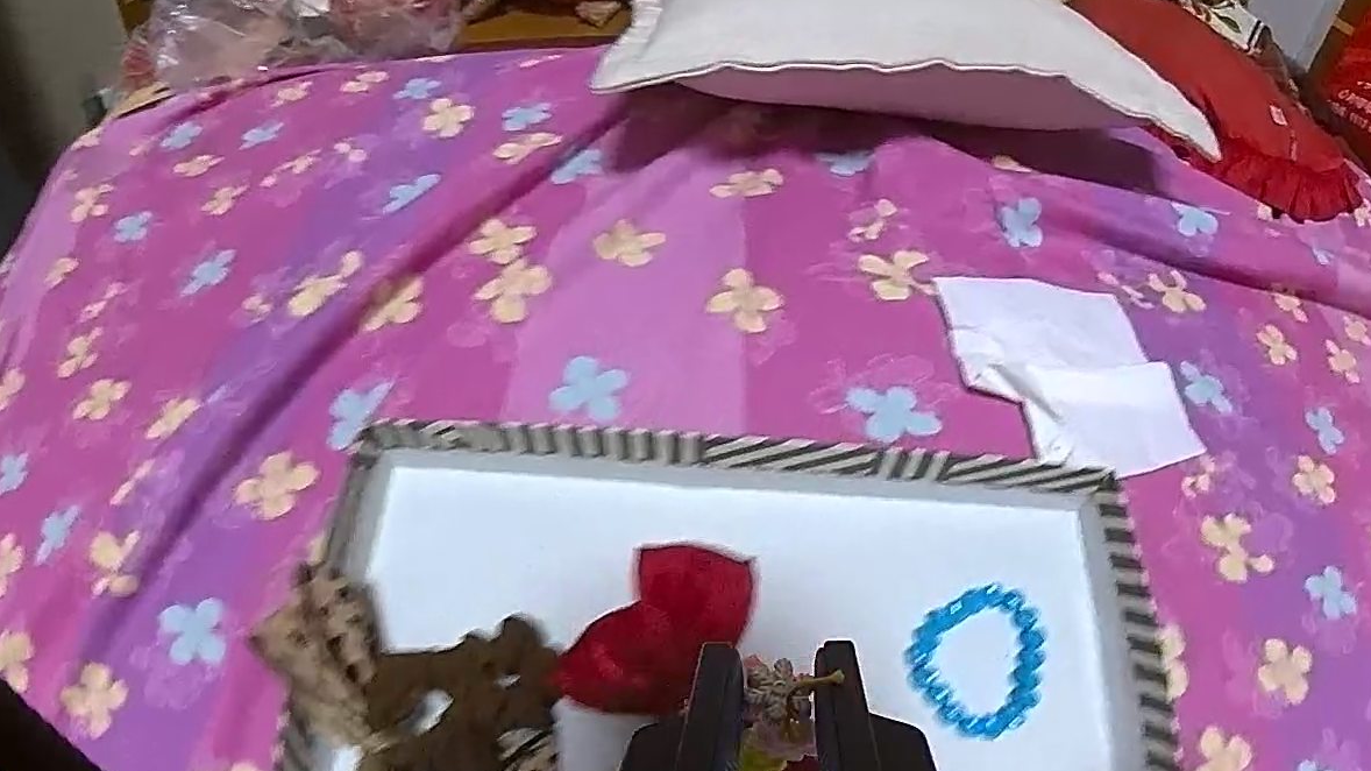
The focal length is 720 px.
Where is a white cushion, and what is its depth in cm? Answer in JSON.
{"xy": [868, 27], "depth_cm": 36.5}
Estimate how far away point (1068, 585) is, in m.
0.305
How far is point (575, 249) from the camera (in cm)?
36.6
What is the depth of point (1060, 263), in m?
0.427
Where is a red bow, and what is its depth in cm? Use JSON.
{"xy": [636, 657], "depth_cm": 24.7}
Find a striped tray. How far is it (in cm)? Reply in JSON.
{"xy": [467, 525], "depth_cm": 28.6}
